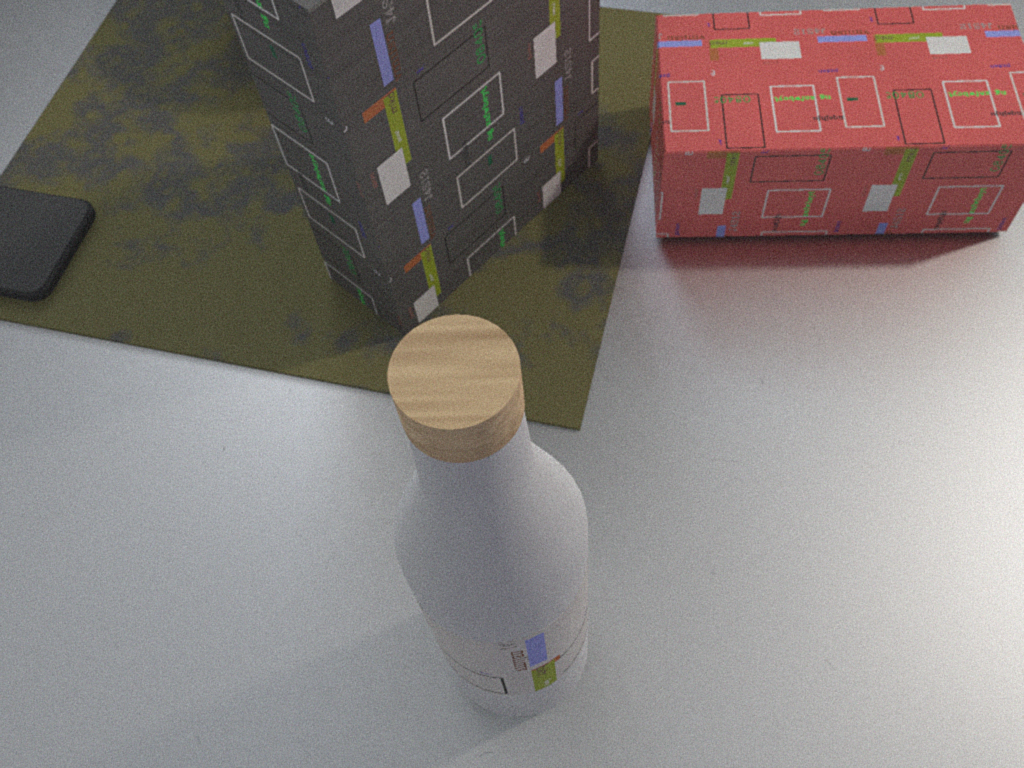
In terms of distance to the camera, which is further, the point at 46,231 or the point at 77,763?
the point at 46,231

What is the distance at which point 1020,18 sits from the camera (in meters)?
0.58

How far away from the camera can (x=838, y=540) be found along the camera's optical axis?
0.43 meters

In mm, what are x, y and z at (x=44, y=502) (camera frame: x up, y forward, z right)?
(-57, 466, -226)

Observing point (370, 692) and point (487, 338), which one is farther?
point (370, 692)

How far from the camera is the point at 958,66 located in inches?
18.77

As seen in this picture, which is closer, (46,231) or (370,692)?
(370,692)

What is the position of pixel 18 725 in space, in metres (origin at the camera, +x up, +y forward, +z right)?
(-0.146, 0.413, -0.211)

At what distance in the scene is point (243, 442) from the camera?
1.558ft

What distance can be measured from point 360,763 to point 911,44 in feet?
1.41

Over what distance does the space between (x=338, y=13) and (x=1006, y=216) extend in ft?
1.16

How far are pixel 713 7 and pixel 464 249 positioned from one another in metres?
0.26

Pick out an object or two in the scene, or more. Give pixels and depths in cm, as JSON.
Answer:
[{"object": "box", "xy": [837, 121], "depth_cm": 46.4}]

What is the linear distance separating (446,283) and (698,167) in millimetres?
138

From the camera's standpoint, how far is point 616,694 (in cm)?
40.3

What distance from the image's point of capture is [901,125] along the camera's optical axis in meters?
0.46

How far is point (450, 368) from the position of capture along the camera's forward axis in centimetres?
21.7

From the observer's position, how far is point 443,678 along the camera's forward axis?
41.1cm
